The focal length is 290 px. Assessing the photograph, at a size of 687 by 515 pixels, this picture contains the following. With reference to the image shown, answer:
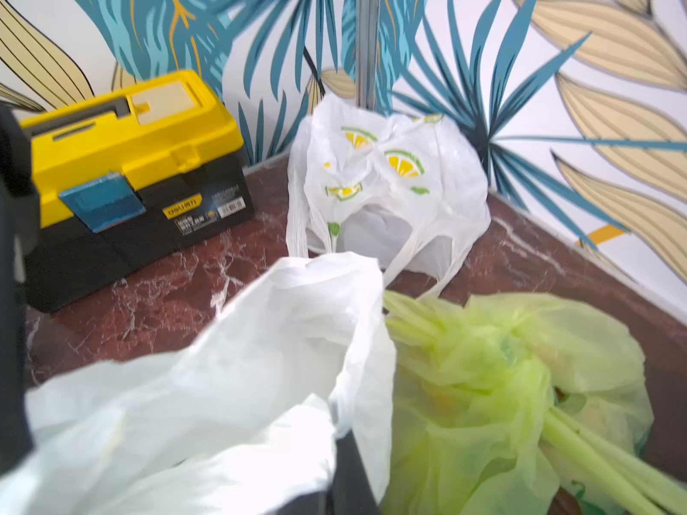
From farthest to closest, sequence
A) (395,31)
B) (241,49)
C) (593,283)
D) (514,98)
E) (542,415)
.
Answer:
(395,31) → (241,49) → (514,98) → (593,283) → (542,415)

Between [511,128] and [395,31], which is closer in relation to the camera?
[511,128]

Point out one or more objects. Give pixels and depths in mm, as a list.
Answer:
- yellow-green bag (500, 378): 202 mm

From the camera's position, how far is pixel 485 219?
0.435 m

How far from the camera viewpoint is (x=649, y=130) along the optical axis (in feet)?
1.126

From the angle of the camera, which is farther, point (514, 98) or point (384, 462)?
point (514, 98)

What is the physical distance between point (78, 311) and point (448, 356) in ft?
1.600

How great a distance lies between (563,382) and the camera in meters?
0.239

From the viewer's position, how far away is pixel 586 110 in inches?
14.95

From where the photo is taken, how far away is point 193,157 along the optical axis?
35.3 centimetres

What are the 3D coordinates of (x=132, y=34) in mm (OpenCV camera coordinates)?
(-308, -302, 397)

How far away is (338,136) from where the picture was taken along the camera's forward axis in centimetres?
50.2

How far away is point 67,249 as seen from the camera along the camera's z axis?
1.103 ft

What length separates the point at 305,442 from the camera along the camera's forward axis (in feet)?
0.248

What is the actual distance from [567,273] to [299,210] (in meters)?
0.373

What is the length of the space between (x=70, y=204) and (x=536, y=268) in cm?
58.4

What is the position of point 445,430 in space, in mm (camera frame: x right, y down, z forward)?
(68, 109, 202)

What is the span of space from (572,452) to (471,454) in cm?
6.2
